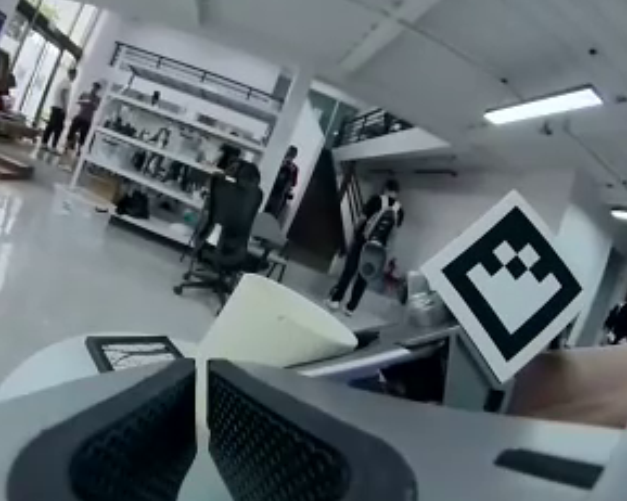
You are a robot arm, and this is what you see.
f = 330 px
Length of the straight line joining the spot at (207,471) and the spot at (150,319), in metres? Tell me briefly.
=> Straight line: 1.76 meters.
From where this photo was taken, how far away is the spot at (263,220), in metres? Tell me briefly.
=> Looks like 3.34 meters.
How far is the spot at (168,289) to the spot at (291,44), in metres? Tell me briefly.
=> Approximately 3.23 meters.
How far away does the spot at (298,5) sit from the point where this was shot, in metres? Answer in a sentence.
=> The depth is 2.76 meters.
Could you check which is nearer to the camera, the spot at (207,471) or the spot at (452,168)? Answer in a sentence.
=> The spot at (207,471) sits closer.
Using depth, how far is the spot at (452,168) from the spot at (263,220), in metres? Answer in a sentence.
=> They're about 3.42 meters apart.
